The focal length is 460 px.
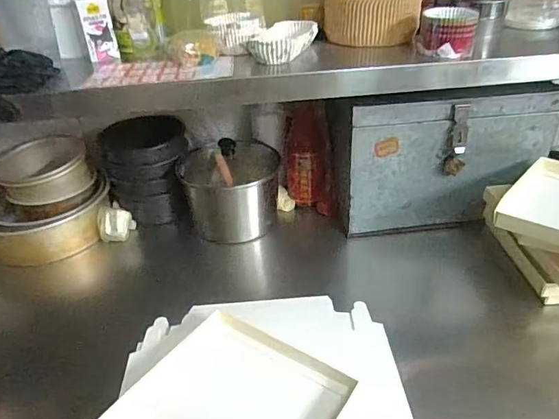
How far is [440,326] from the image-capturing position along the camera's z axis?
919 millimetres

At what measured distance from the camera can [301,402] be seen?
0.540m

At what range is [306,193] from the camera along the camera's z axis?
909 millimetres

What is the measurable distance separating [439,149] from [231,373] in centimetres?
48.8

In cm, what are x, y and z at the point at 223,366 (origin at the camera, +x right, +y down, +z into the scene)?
(-7.0, 19.6, 56.9)

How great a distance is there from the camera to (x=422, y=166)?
0.786 m

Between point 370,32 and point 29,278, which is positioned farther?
point 29,278

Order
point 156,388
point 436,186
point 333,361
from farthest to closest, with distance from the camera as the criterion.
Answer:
point 436,186
point 333,361
point 156,388

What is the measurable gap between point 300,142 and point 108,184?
378 millimetres

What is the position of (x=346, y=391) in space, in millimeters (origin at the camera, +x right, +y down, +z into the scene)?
(78, 215, 536)

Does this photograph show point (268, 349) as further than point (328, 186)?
No

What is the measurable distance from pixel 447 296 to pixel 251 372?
0.515m

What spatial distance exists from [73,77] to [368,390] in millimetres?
653

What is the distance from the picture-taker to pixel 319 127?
0.889 m

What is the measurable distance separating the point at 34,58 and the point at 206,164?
34.1 centimetres

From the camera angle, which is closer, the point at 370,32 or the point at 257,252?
the point at 370,32

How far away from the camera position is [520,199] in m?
0.673

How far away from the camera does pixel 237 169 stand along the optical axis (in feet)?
3.010

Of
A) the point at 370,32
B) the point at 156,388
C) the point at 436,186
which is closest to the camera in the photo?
the point at 156,388

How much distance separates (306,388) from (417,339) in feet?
1.540

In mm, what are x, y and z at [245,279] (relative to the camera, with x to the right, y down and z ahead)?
(-68, 143, 938)

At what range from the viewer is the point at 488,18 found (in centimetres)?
76.3

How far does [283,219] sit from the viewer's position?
94.1 centimetres
